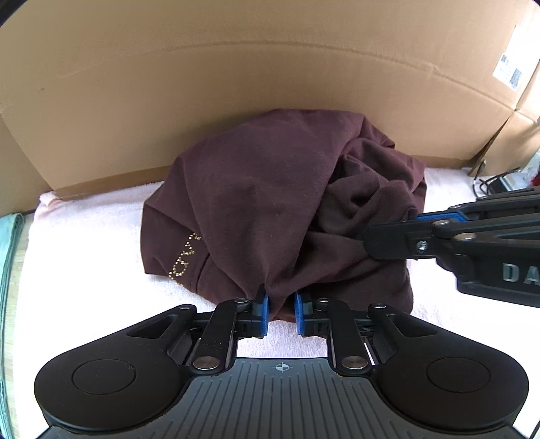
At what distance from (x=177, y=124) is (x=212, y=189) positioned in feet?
0.349

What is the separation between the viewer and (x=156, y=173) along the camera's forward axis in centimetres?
27.6

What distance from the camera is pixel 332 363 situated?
6.0cm

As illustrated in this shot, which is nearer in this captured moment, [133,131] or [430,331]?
[430,331]

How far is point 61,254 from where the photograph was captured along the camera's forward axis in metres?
0.215

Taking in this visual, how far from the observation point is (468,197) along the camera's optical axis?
318mm

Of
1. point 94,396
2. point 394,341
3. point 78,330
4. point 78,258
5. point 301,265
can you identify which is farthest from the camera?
point 78,258

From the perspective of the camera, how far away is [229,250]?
0.532 ft

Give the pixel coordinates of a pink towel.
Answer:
[101, 256]

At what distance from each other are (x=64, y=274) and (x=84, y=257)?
3.5 cm

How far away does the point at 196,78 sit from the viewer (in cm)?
18.6

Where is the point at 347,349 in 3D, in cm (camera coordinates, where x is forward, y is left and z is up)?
(6.7, -2.1, -3.6)

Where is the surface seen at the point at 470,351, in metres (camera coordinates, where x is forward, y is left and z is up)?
(0.053, -0.060, -0.037)

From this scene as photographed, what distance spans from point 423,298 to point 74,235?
40.3cm

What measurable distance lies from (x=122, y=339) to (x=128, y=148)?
0.243m

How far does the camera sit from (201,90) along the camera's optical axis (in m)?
0.198

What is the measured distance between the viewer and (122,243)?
0.233 m

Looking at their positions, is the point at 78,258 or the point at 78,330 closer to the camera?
the point at 78,330
